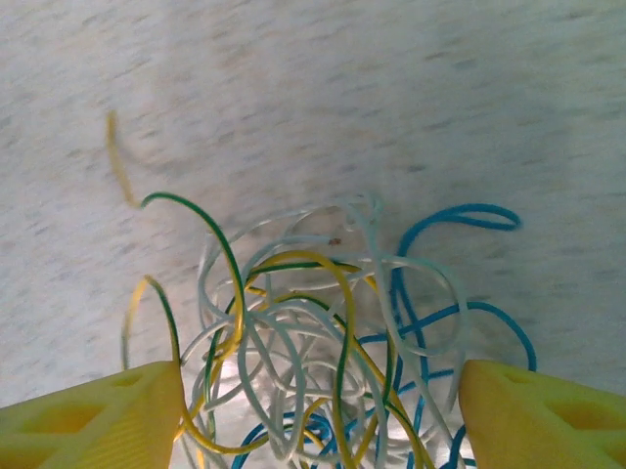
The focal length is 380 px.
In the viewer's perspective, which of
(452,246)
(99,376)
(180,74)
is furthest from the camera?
(99,376)

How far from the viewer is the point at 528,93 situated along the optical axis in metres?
0.102

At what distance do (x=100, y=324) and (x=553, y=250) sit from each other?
0.544ft

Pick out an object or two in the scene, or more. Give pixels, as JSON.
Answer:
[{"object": "tangled cables", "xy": [323, 322]}]

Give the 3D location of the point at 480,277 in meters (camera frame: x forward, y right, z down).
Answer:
(0.110, 0.048, 0.011)

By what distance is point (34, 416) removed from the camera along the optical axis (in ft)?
0.221

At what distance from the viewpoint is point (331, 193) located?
12.2 centimetres

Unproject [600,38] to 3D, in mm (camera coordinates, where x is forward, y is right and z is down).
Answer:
(96, 73, -51)

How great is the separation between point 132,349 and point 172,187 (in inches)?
2.67

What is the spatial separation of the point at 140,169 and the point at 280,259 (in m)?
0.067

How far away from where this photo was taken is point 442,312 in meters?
0.113

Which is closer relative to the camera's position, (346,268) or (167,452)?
(167,452)

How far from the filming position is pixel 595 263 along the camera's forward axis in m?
0.100

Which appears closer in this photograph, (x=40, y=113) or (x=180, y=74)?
(x=180, y=74)

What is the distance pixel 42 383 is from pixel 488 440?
0.185 meters

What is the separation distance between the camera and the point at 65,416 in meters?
0.073

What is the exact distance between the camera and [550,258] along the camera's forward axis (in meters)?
0.104

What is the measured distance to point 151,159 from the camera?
143 millimetres
